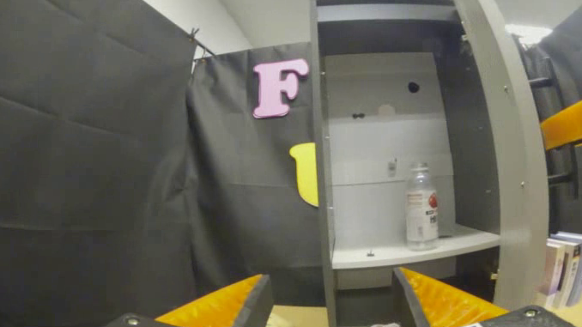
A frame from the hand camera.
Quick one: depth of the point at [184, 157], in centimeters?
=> 127.0 cm
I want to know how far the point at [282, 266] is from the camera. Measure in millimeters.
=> 1083 mm
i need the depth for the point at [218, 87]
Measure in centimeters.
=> 138.5 cm
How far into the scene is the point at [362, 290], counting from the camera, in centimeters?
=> 74.0 cm
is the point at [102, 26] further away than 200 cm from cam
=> No
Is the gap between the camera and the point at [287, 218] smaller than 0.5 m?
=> No
